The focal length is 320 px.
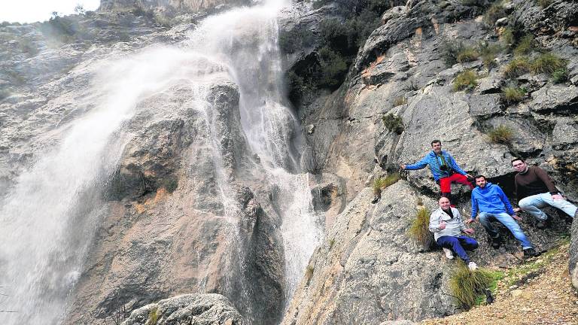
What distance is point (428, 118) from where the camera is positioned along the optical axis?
9750 mm

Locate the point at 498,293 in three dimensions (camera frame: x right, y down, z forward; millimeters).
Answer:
(3168, 1974, 4793)

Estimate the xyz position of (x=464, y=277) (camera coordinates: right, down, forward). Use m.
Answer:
(2.87, 1.87, 5.18)

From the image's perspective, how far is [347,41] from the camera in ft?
83.8

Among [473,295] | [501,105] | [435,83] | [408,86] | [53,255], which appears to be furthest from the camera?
[408,86]

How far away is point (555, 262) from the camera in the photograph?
4.86 meters

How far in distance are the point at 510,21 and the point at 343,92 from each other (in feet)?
32.7

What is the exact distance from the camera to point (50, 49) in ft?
80.5

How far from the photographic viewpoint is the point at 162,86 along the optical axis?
20.0 m

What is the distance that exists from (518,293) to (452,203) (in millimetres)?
2759

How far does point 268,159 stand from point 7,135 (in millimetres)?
14465

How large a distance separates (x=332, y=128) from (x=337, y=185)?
5.01m

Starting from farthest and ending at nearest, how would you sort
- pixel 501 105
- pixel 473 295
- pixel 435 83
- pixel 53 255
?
pixel 53 255 → pixel 435 83 → pixel 501 105 → pixel 473 295

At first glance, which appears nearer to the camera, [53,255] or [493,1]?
[53,255]

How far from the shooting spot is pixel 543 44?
1046cm

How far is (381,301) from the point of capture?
19.0 feet

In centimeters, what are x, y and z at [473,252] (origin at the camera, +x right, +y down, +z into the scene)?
(340, 166, 584)

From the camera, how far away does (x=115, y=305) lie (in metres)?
12.2

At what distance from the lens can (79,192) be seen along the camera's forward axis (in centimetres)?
1494

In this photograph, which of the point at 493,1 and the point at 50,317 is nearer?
the point at 50,317

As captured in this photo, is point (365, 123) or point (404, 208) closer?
point (404, 208)

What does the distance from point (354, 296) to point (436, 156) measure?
3.68 meters

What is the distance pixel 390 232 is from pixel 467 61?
973 cm
